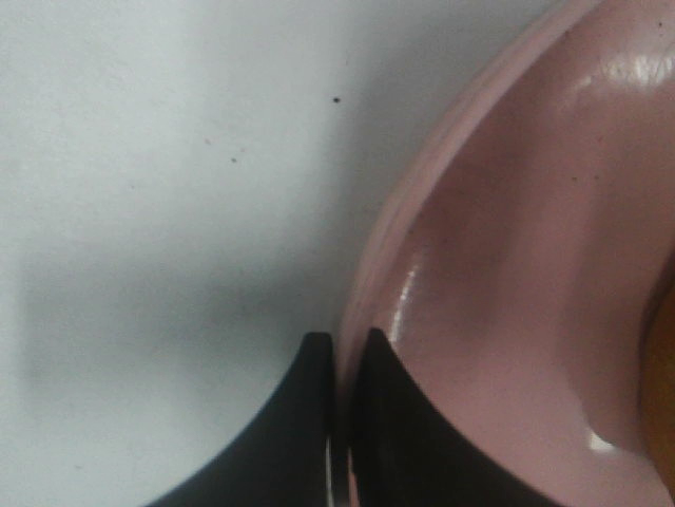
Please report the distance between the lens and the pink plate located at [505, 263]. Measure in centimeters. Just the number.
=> 11.9
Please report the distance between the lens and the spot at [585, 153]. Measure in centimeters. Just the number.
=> 11.5
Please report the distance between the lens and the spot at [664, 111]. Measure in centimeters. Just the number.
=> 11.5
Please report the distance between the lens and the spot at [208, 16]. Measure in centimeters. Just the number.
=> 10.7
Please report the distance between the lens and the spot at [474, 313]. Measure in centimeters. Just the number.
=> 12.1
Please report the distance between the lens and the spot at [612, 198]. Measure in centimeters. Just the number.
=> 11.8
